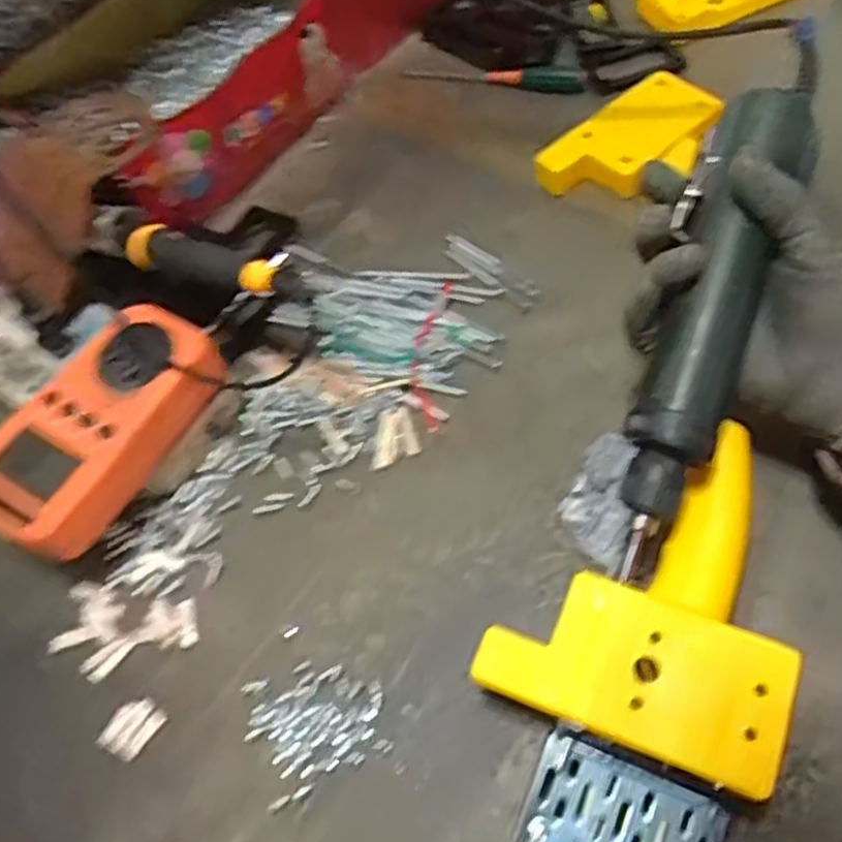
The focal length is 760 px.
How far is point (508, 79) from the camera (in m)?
0.569
